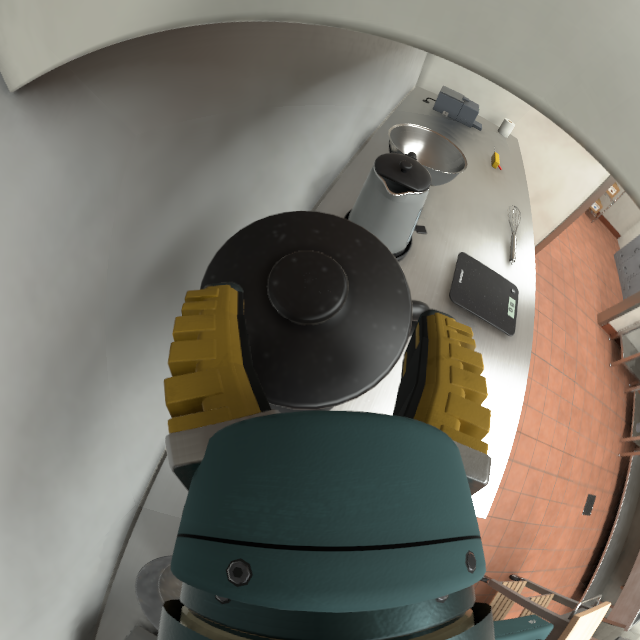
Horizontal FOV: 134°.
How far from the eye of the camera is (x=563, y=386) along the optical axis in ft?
5.01

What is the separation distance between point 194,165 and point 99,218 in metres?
0.11

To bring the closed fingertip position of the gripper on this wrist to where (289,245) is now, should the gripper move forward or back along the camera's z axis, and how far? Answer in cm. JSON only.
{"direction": "forward", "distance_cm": 6.8}

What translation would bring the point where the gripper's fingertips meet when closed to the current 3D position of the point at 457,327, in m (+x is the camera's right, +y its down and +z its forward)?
(0.053, -0.003, -0.013)

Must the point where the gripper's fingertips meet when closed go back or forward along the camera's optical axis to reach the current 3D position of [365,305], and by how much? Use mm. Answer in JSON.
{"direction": "forward", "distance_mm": 57}

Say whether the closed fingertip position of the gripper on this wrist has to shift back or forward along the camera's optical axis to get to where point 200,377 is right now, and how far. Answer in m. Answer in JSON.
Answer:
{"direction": "back", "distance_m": 0.051}

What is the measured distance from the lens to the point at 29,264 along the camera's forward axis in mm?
103

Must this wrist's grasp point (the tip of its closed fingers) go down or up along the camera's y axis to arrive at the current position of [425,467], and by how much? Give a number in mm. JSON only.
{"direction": "down", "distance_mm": 18}

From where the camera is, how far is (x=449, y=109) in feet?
3.21

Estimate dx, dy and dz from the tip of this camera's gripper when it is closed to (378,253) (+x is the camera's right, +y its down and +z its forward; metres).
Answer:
(0.038, -0.055, 0.075)

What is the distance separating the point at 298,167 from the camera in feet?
1.49

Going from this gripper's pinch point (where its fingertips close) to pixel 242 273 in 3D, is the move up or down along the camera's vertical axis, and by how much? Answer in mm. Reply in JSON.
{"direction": "up", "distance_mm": 37}

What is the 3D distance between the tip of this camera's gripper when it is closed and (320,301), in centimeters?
4.5

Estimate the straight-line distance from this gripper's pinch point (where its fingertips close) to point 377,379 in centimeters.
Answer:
6.0

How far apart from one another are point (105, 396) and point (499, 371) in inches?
29.77

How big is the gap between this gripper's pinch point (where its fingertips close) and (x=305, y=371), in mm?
48

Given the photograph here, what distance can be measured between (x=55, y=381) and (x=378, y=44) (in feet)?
2.76

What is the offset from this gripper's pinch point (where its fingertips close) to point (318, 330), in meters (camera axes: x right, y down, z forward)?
(-0.005, 0.000, 0.047)

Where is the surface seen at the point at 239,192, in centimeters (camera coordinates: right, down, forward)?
(-10.7, -16.9, 32.6)

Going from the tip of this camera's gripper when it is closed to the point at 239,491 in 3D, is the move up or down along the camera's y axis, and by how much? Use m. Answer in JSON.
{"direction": "down", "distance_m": 0.020}
